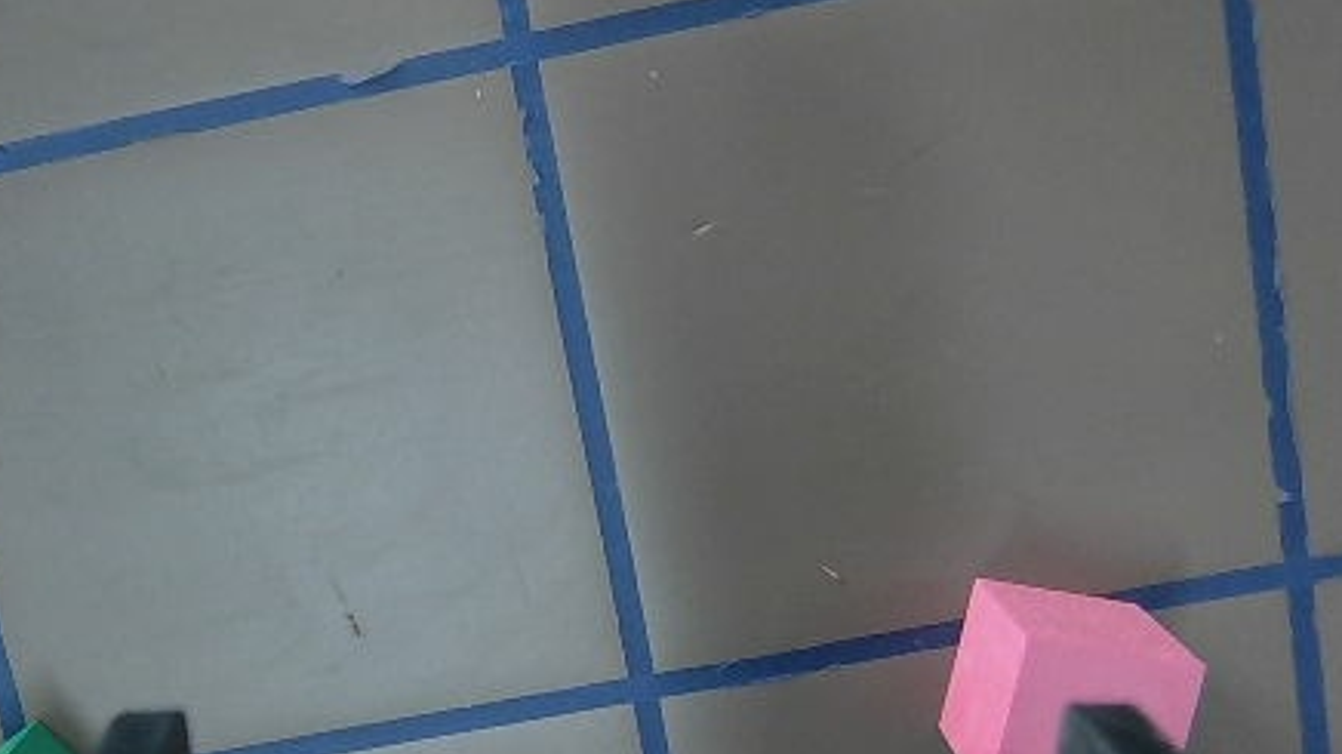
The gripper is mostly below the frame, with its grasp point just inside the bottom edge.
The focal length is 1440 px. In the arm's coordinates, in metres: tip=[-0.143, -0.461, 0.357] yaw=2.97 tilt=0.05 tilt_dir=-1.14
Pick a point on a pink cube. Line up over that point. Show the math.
Pink cube: pixel (1044, 650)
Spot straight below the gripper: (605, 326)
Error right in the image ≈ 0.140 m
Error up in the image ≈ -0.098 m
Image right, in the arm's axes = (cos(yaw), sin(yaw)) = (cos(2.97), sin(2.97)) = (-0.985, 0.171)
Image up, in the arm's axes = (-sin(yaw), cos(yaw)) = (-0.171, -0.985)
Move = error right · image right + error up · image up = 0.140 · (-0.985, 0.171) + (-0.098) · (-0.171, -0.985) = (-0.121, 0.120) m
Goal = tip + move = (-0.143, -0.461) + (-0.121, 0.120) = (-0.264, -0.341) m
Distance to move = √((-0.121)² + 0.120²) = 0.170 m
Lined up already (within 0.02 m)? 0.170 ≥ 0.02, so no
